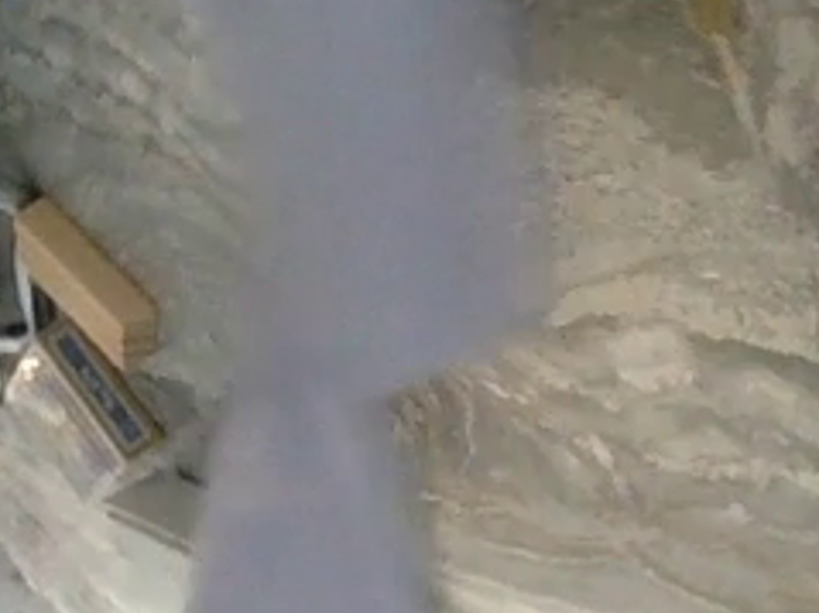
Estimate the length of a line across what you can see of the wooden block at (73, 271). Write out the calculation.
Physical size ≈ 6.6 cm
Edges: (17, 215), (150, 348)
Size in the image = √((150 - 17)² + (348 - 215)²) = 188 px
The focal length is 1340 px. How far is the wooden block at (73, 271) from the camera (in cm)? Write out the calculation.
Depth = focal length × physical size / size in the image = 1340 × 6.6 / 188 = 47.0 cm
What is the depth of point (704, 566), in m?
0.298
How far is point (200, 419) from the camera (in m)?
0.474
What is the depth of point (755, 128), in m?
0.218
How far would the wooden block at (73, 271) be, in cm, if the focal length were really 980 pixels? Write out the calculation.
Depth = focal length × physical size / size in the image = 980 × 6.6 / 188 = 34.4 cm
